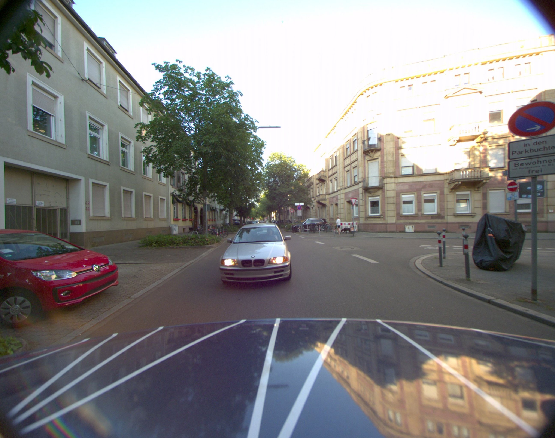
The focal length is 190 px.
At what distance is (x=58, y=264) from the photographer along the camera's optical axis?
3.63 m

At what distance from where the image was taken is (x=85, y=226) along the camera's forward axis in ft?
34.4

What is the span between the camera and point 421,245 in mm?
11336

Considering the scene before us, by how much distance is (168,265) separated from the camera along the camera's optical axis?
757cm

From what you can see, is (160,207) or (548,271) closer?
(548,271)

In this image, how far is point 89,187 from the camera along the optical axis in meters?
10.8

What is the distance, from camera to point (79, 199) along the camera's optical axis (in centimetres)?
1024

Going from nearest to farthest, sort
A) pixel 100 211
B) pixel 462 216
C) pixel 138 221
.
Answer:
1. pixel 100 211
2. pixel 138 221
3. pixel 462 216

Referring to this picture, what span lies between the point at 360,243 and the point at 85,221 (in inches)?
625

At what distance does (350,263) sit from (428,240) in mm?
10116

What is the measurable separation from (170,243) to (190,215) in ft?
55.7

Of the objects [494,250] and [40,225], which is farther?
[40,225]

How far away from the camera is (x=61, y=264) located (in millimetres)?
3671

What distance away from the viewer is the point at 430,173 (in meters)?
17.1

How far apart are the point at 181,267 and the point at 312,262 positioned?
4853 mm

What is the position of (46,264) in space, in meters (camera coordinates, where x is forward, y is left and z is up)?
(3.52, 4.18, -0.79)

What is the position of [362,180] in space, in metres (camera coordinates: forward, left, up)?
(19.41, -8.36, 4.05)

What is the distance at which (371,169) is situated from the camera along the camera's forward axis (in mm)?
18772

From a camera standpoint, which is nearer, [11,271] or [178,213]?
[11,271]

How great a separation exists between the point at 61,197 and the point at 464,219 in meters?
27.2

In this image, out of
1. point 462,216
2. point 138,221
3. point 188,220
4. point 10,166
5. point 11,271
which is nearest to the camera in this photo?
point 11,271

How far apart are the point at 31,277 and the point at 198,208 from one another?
2865 centimetres

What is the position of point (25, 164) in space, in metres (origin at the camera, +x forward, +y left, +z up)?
(7.82, 10.16, 2.29)
